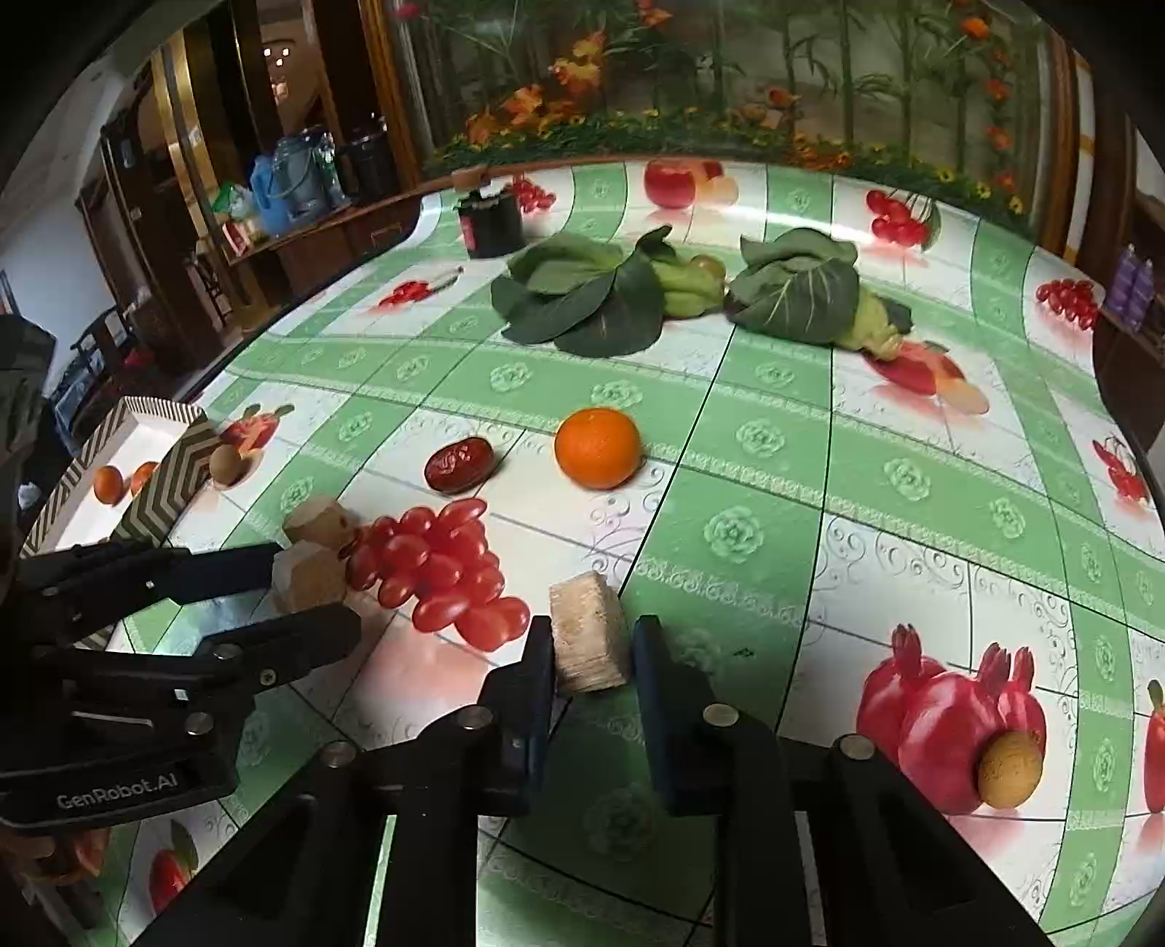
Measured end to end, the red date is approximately three centimetres.
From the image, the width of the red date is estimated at two centimetres.
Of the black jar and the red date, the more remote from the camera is the black jar.
